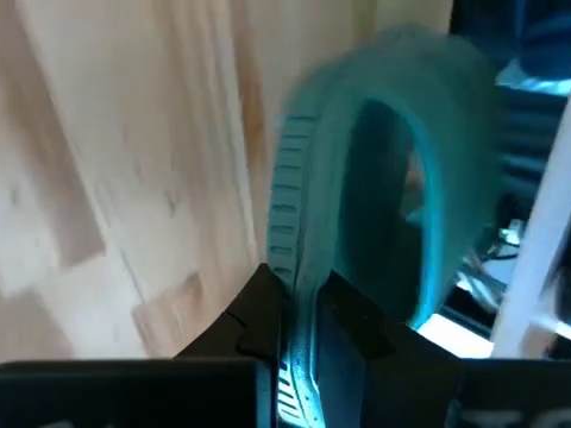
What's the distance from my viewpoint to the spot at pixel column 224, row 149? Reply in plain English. The z-distance from the camera to the spot at pixel column 224, row 149 is 20.8 centimeters.
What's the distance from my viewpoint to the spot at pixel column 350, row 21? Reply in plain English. The z-distance from the camera to the spot at pixel column 350, row 21 is 24.5 centimeters.
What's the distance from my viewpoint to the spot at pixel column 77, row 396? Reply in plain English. The z-distance from the camera to the spot at pixel column 77, row 396 is 3.4 centimeters.
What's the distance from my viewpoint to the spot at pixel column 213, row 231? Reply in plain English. The z-distance from the camera to the spot at pixel column 213, row 231 is 22.2 centimeters.
